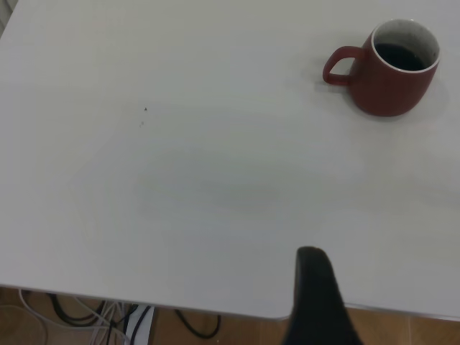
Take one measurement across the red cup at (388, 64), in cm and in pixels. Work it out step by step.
Physical size ≈ 9.0 cm
Edges: (363, 45), (425, 92)
Size in the image = √((425 - 363)² + (92 - 45)²) = 78 px
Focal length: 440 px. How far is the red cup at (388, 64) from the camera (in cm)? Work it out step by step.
Depth = focal length × physical size / size in the image = 440 × 9.0 / 78 = 50.8 cm
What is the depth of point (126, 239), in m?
0.481
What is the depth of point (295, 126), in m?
0.547
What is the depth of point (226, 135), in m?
0.539
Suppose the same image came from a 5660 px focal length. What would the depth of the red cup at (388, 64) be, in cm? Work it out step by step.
Depth = focal length × physical size / size in the image = 5660 × 9.0 / 78 = 653.1 cm
